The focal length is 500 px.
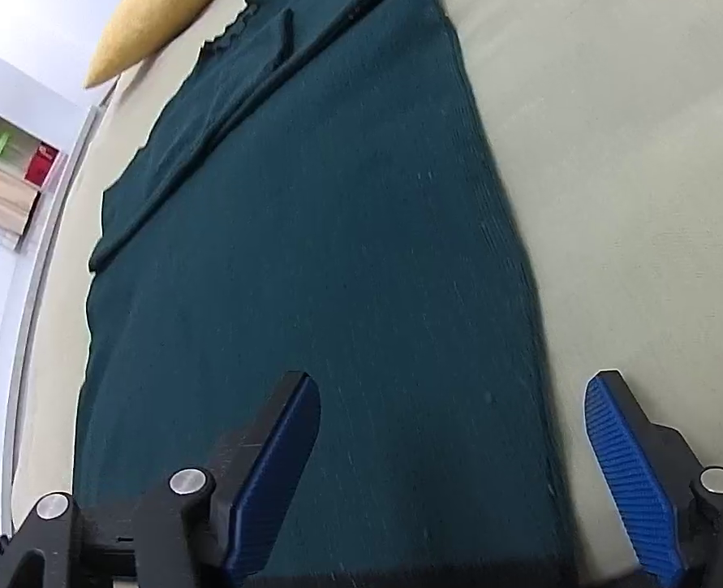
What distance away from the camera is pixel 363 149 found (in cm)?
25.4

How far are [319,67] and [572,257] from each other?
9.41 inches

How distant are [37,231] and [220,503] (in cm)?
258.4

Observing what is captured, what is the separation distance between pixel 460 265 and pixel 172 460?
22.5 cm

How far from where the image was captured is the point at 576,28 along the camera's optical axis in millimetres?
185

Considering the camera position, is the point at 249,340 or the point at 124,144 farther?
the point at 124,144

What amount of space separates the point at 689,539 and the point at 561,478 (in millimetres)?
80

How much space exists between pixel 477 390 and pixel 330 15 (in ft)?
0.97

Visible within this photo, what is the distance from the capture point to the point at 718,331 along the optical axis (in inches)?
4.64

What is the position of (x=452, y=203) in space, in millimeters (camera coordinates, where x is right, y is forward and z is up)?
(37, 201, 37)

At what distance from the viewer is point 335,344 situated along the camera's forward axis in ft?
0.73

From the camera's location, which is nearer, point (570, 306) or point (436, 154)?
point (570, 306)

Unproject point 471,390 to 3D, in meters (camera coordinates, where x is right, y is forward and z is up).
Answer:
(0.038, 0.169, -0.034)

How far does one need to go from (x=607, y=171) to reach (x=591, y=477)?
0.11 meters

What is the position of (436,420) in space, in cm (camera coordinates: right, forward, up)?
(2.6, 17.5, -4.6)

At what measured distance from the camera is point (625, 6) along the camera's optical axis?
170 mm

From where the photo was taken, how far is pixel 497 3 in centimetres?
22.4

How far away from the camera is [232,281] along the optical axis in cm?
29.8

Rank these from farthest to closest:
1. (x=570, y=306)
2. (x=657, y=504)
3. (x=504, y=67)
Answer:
(x=504, y=67) → (x=570, y=306) → (x=657, y=504)

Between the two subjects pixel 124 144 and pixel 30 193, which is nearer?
pixel 124 144

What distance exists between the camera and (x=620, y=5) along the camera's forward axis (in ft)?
0.56

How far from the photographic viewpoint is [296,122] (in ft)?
1.02

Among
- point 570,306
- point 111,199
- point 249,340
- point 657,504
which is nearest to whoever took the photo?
point 657,504
